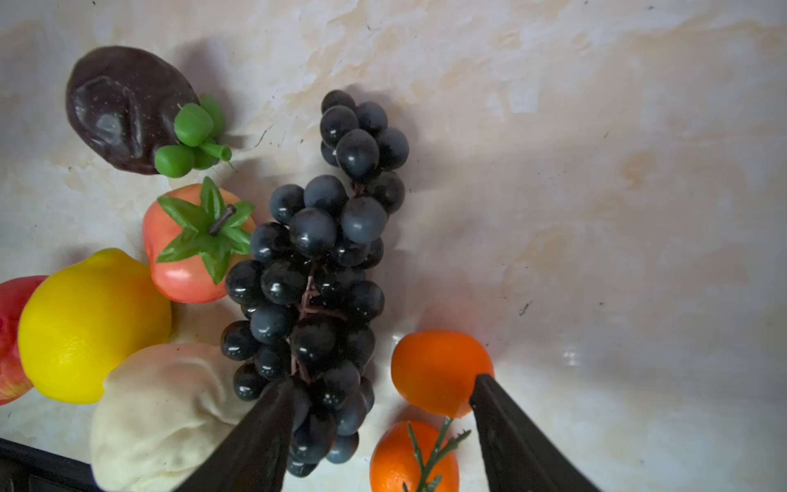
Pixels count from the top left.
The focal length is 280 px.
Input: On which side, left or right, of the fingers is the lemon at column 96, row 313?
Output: left
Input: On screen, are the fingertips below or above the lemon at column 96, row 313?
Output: below
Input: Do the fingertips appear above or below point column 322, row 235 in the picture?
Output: below
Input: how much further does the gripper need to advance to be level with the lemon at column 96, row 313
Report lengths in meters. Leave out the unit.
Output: 0.054
